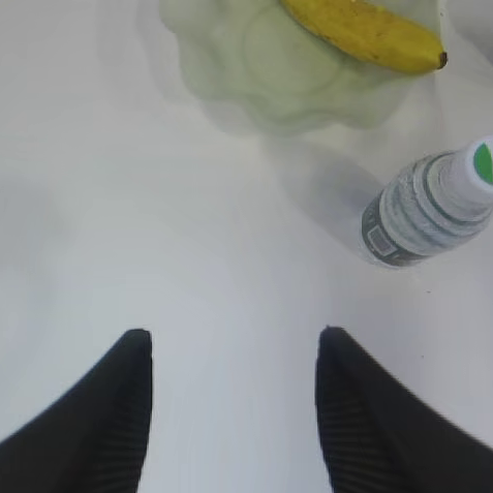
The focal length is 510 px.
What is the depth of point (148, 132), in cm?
44.6
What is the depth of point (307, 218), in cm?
42.7
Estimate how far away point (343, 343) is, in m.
0.108
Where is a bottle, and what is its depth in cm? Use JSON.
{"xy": [437, 202], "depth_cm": 28.0}
